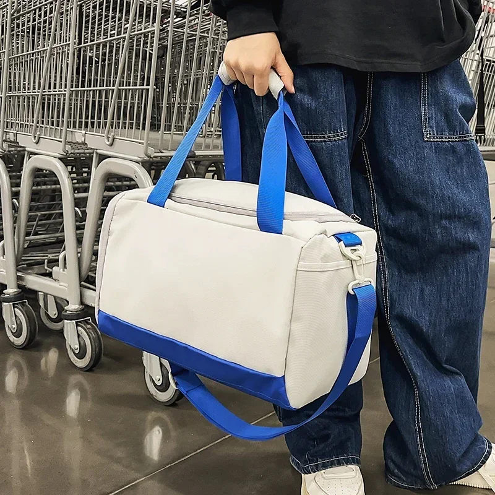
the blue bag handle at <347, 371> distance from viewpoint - 4.9 feet
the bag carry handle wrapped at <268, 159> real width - 0.8 feet
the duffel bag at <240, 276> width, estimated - 1.3 feet
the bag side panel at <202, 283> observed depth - 4.9 feet
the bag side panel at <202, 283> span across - 1.1 feet
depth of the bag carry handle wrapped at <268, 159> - 4.9 feet
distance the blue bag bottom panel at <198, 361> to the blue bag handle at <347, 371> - 0.8 feet
